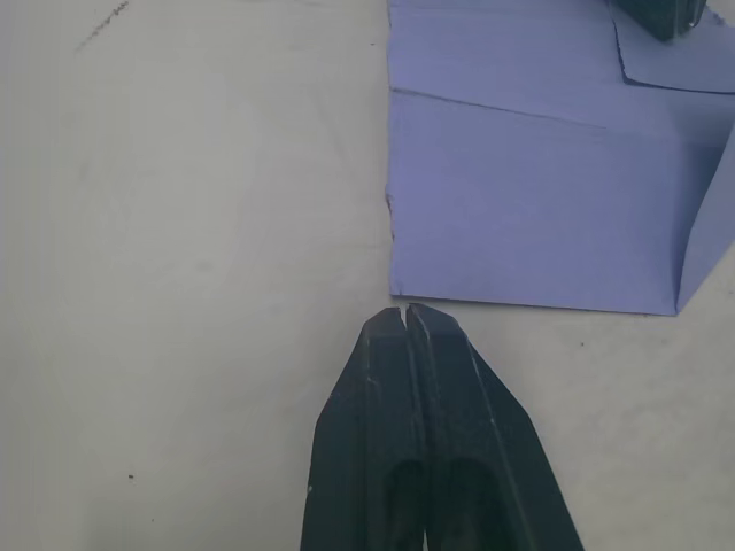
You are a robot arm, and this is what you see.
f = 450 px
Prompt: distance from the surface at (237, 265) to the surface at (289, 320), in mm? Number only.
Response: 19

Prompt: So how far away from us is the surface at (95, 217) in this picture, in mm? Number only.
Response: 108

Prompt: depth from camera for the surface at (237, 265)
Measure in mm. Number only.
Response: 109

